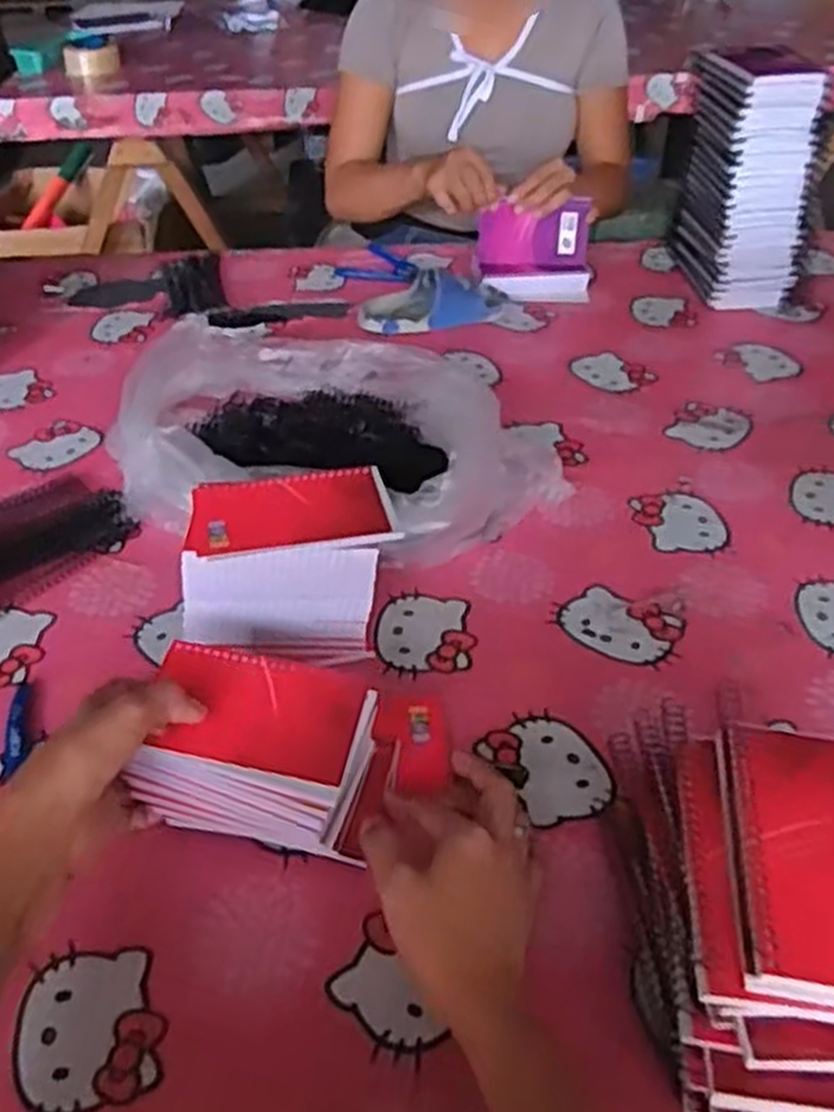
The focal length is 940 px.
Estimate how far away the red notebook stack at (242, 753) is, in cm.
57.7
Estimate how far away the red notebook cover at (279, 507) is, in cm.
65.3
